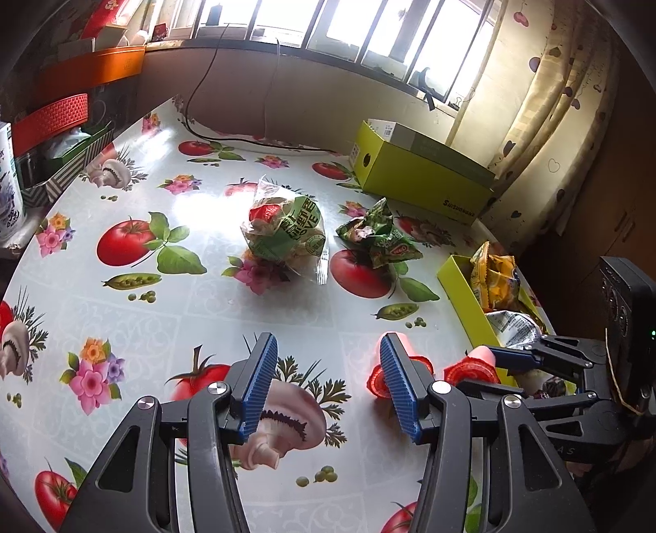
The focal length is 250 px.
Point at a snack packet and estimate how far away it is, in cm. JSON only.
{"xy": [283, 228], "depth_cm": 21.6}
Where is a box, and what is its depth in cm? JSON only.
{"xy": [399, 163], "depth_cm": 37.4}
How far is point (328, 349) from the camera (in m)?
0.188
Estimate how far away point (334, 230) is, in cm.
29.9
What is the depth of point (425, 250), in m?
0.335
